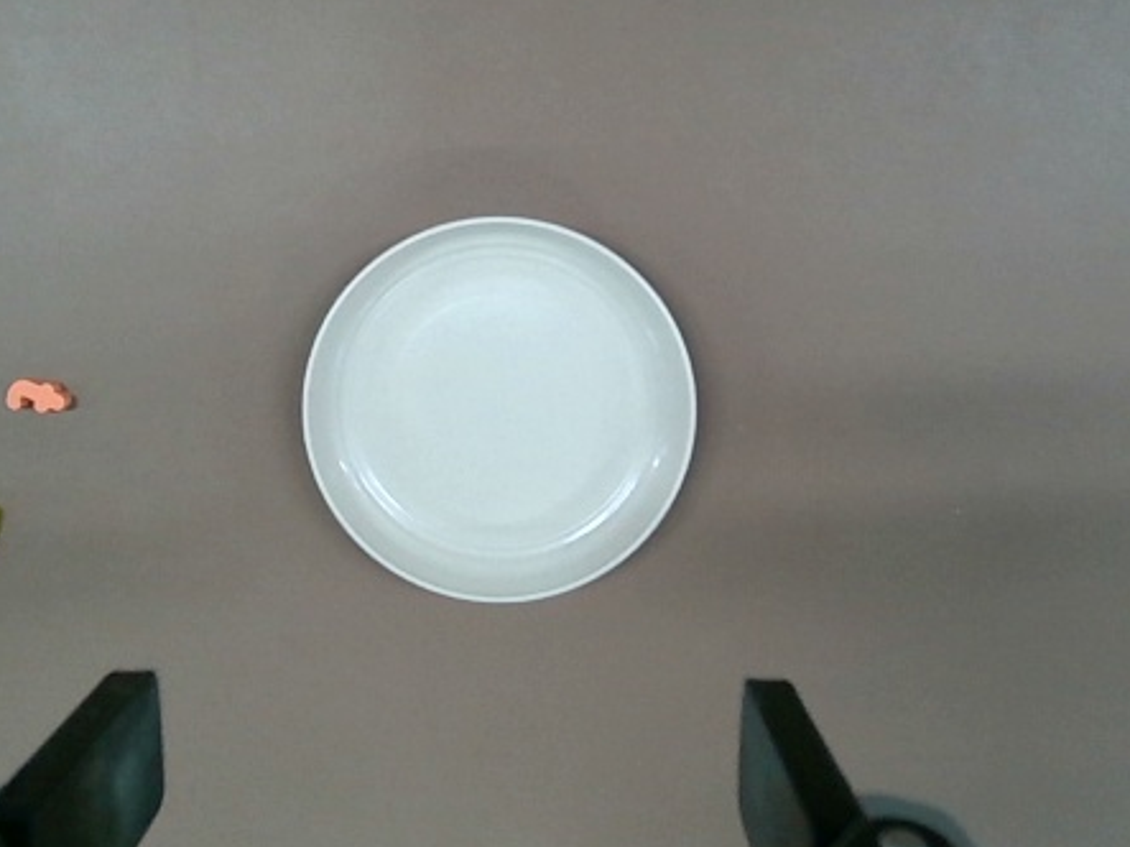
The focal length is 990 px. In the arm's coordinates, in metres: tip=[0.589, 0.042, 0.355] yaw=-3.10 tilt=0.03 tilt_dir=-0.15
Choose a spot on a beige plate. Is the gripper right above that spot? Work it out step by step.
Beige plate: at (498, 409)
Spot straight below the gripper: (517, 380)
Error right in the picture ~ -0.011 m
Error up in the picture ~ -0.016 m
Picture right, in the arm's axes = (cos(yaw), sin(yaw)) = (cos(-3.10), sin(-3.10)) = (-0.999, -0.042)
Picture up, in the arm's axes = (-sin(yaw), cos(yaw)) = (0.042, -0.999)
Move = error right * picture right + error up * picture up = -0.011 * (-0.999, -0.042) + (-0.016) * (0.042, -0.999) = (0.010, 0.016) m
New position = tip + move = (0.589, 0.042) + (0.010, 0.016) = (0.599, 0.058) m
Distance to move = sqrt(0.010**2 + 0.016**2) = 0.019 m
Lined up (within 0.02 m)? 0.019 < 0.02, so yes
